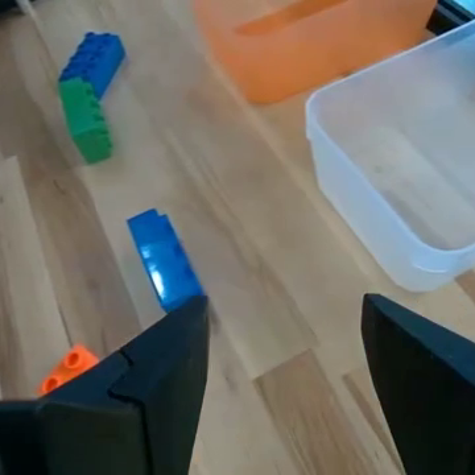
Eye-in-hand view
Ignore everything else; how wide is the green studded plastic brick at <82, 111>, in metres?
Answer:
0.026 m, roughly.
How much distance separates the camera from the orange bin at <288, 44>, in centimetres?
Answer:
30.0 cm or so.
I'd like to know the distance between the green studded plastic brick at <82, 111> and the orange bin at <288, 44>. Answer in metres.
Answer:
Around 0.158 m.
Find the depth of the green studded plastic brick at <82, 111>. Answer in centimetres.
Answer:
Approximately 31.5 cm.
